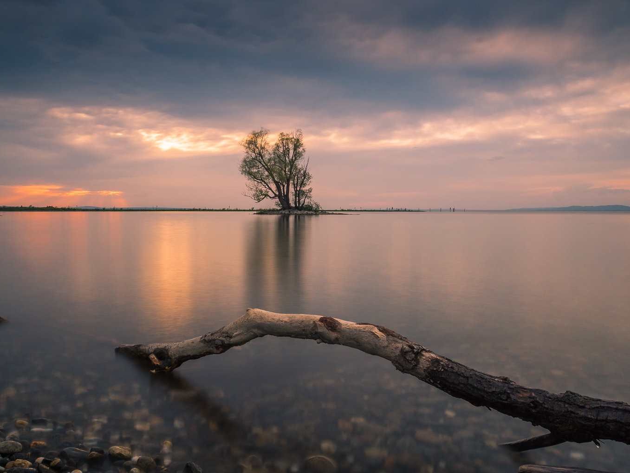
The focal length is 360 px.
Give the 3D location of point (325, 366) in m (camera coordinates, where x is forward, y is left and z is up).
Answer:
(4.99, -0.14, -1.82)

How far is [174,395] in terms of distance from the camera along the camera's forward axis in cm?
419

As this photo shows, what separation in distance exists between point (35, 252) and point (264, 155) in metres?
49.0

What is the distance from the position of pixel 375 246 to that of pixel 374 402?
55.5 feet

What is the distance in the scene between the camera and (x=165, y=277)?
1095 centimetres

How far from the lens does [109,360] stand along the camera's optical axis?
5060mm

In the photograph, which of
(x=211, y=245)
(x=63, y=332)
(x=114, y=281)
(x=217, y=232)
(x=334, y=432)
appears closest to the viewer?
(x=334, y=432)

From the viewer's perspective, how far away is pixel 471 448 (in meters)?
3.39

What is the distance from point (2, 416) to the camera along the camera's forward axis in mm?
3638

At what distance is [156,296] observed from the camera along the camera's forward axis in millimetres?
8682

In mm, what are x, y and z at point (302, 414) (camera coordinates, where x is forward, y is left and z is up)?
(3835, 134, -1912)

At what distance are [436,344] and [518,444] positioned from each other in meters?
2.58

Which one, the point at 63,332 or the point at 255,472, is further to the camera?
the point at 63,332

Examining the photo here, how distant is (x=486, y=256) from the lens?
16763 mm

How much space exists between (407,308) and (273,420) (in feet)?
16.6

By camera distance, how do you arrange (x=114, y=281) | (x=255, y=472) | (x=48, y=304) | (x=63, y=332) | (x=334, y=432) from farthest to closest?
(x=114, y=281) > (x=48, y=304) > (x=63, y=332) > (x=334, y=432) > (x=255, y=472)

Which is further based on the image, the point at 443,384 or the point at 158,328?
the point at 158,328

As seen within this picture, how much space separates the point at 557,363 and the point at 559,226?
4735 centimetres

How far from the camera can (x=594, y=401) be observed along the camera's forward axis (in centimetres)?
280

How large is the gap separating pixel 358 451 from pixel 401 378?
1570mm

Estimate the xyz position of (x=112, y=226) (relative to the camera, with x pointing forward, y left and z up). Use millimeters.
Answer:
(38470, 22221, 1125)

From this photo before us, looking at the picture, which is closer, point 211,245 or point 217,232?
point 211,245

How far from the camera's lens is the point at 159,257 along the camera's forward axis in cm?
1518
